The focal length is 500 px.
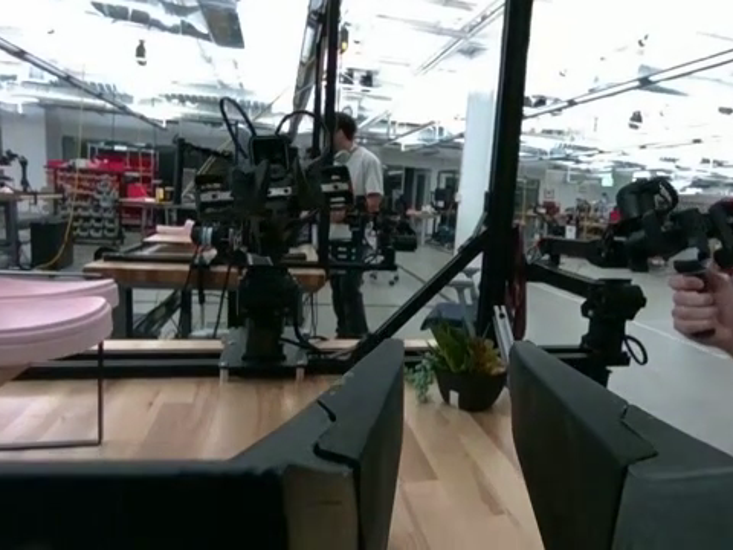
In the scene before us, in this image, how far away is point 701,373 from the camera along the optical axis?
3.597 meters

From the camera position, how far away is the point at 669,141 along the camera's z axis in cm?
481.0

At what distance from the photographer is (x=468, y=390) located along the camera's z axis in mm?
644

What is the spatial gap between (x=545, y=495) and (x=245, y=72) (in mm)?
5346

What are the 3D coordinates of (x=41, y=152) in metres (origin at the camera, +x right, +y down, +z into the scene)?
(-3.234, -1.232, 5.306)

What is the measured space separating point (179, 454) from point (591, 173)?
5.332 meters

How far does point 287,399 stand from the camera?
676mm

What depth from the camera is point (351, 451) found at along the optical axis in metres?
0.061

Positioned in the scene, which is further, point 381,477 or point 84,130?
point 84,130

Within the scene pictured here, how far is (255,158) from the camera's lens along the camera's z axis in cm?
62.4

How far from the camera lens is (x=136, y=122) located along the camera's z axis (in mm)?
5350

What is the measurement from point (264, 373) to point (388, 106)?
4721mm

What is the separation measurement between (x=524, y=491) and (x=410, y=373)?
318 millimetres

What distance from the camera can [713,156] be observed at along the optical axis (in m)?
4.739

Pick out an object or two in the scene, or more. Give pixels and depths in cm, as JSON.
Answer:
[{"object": "pink slide", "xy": [11, 313], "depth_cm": 37.6}]

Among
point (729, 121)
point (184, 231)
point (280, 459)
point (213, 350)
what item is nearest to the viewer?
point (280, 459)

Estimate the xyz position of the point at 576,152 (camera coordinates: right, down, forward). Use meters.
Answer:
(2.233, -1.306, 5.052)

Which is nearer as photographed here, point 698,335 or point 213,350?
point 698,335
